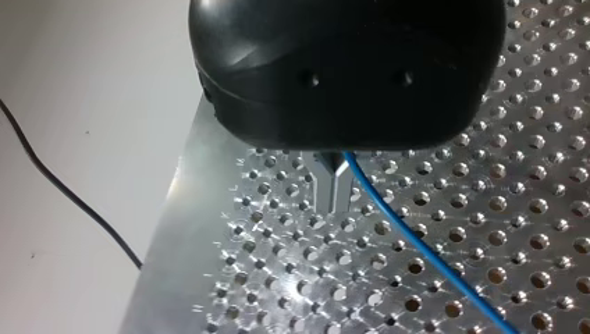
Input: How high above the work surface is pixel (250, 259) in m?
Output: approximately 0.000 meters
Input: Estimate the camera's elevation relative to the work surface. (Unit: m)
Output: approximately 0.234 meters
